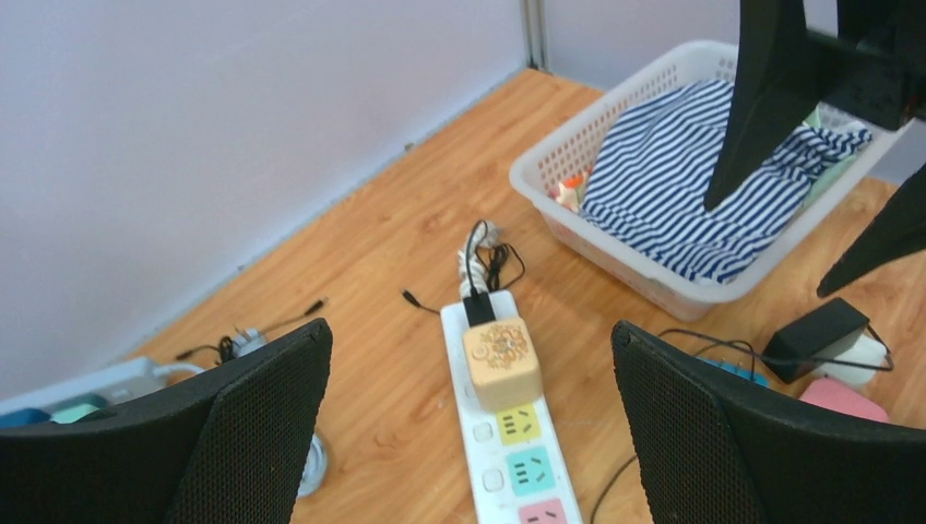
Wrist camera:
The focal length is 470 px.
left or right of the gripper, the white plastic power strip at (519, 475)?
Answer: Right
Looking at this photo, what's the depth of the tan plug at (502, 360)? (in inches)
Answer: 15.1 in
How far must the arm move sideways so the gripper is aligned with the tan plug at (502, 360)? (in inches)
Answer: Right 1.0 in
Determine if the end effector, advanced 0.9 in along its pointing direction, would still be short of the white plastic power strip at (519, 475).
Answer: Yes
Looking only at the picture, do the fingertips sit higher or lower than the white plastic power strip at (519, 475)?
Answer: Higher
